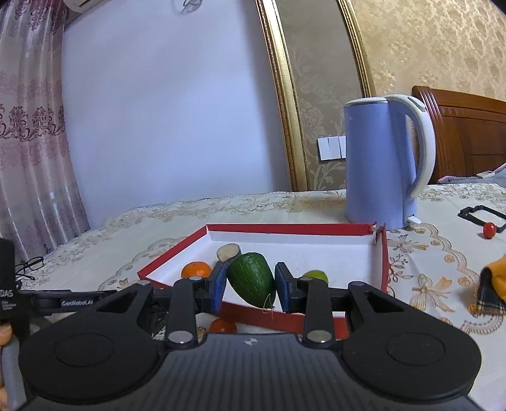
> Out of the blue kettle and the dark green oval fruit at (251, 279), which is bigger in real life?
blue kettle
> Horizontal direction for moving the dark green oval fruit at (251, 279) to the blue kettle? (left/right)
right
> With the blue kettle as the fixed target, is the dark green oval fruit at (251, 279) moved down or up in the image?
up
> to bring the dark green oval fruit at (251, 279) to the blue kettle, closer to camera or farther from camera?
farther
